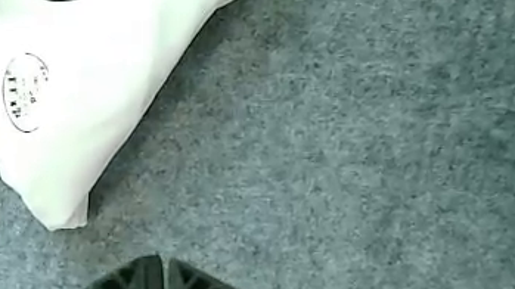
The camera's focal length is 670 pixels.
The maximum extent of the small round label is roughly 0.025 m.
